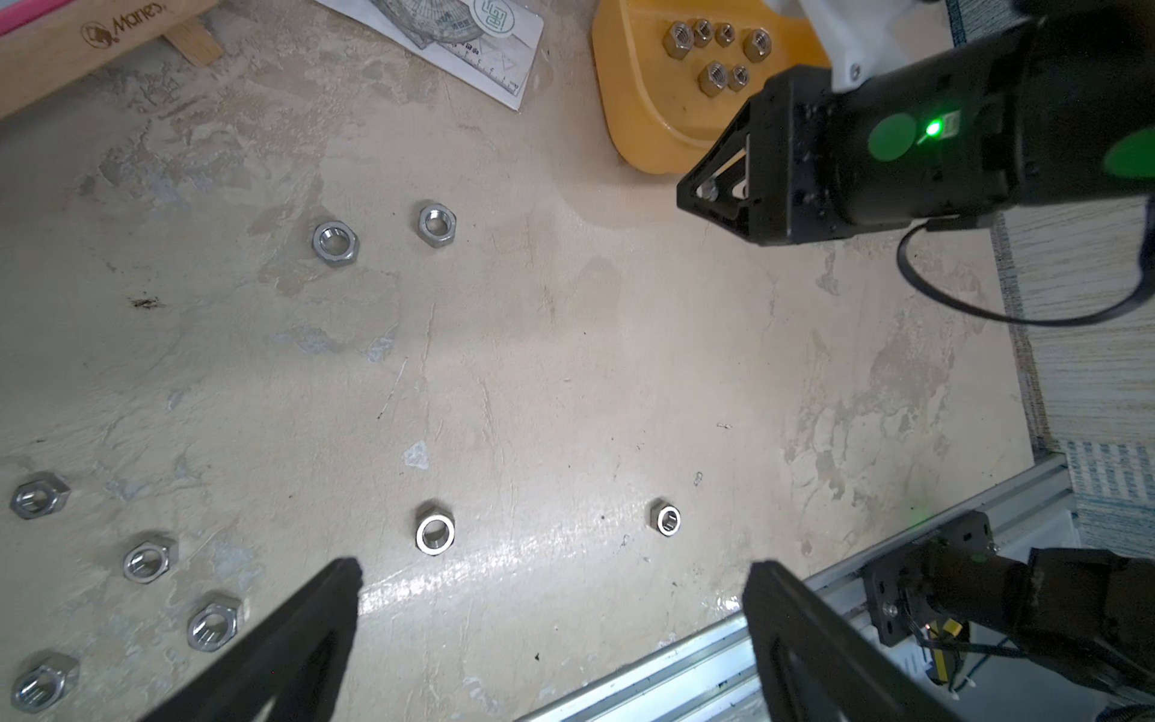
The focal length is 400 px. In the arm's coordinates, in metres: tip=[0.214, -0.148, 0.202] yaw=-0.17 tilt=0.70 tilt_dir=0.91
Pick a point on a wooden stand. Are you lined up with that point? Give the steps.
Wooden stand: pixel (94, 37)
Going straight down, the gripper lands at: (457, 471)
Offset right in the picture ≈ -0.172 m
Offset up in the picture ≈ 0.194 m
Picture right, in the arm's axes = (cos(yaw), sin(yaw)) = (cos(-0.17), sin(-0.17)) = (0.986, -0.169)
Picture up, in the arm's axes = (-sin(yaw), cos(yaw)) = (0.169, 0.986)
Move = offset right × picture right + offset up × picture up = -0.172 × (0.986, -0.169) + 0.194 × (0.169, 0.986) = (-0.137, 0.220) m
New position = tip + move = (0.214, -0.148) + (-0.137, 0.220) = (0.077, 0.072) m
Length of the move = √((-0.137)² + 0.220²) = 0.259 m
Lined up (within 0.02 m)? 0.259 ≥ 0.02, so no
